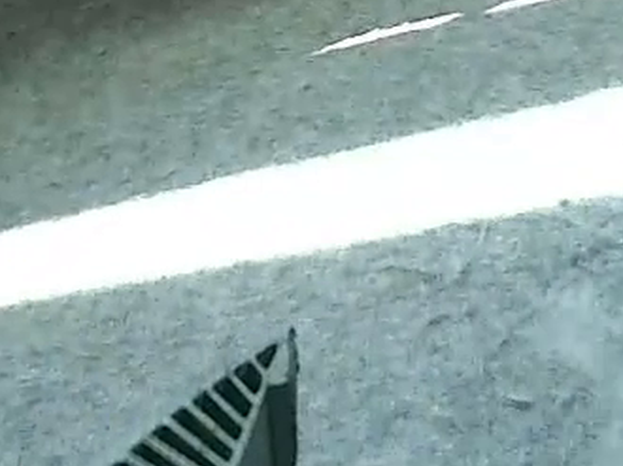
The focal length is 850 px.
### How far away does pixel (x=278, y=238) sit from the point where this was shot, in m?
Looks like 0.314 m.

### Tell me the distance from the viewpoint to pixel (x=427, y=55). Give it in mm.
361 mm.

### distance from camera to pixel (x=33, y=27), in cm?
Maybe 42.7 cm.

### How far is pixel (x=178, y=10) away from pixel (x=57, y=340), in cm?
18.4 cm

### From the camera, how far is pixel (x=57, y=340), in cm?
Close to 30.4 cm.

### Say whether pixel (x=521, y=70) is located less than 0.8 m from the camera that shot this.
yes

